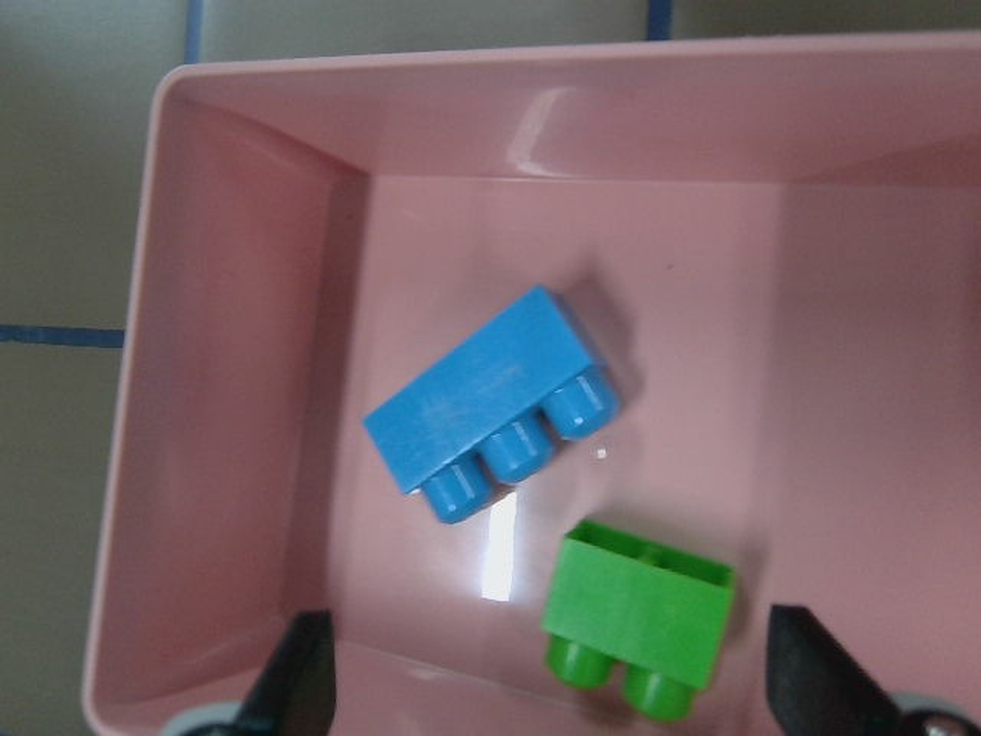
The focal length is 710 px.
Compute the distance between the fingertips and the blue block at pixel [526, 368]. (in inches) 5.1 inches
